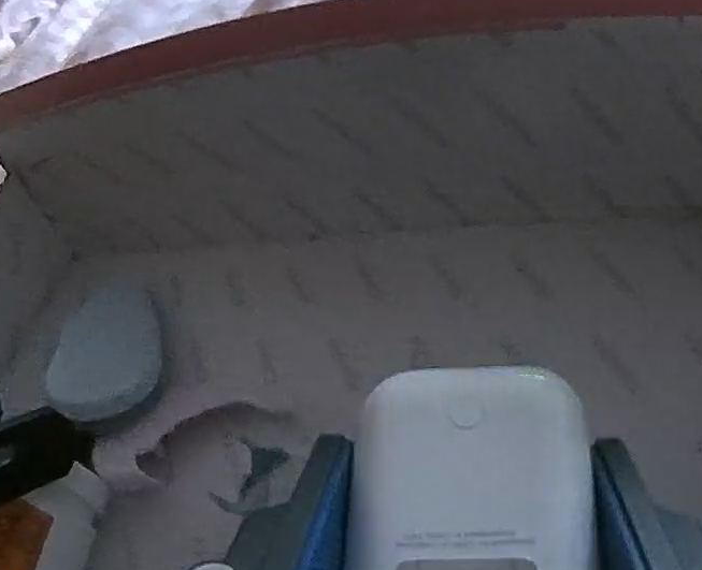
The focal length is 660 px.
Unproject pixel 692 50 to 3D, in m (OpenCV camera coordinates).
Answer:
(0.086, -0.062, 0.146)

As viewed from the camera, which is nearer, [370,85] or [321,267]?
[370,85]

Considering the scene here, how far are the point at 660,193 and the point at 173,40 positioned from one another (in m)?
0.162

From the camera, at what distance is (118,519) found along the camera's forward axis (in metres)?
0.186

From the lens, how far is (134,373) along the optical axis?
0.199 m

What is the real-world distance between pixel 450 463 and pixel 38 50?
66.7 cm

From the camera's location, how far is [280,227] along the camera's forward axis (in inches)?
9.69

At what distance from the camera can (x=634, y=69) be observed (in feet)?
0.514

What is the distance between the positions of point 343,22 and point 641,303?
0.118m

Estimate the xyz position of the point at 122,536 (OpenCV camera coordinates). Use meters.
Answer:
(-0.072, 0.075, 0.182)

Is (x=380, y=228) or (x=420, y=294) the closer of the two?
(x=420, y=294)

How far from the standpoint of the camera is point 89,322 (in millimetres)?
226

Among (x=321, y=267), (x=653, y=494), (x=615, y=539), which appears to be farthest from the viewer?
(x=321, y=267)

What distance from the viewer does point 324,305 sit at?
0.220 meters

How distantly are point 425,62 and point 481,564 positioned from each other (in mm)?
135

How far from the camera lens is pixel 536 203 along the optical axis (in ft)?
0.676

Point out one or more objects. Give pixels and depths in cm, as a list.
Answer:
- box [383,218]: 22.9 cm
- white earbud case [471,506]: 9.9 cm

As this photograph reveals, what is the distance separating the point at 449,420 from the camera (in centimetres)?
11.0
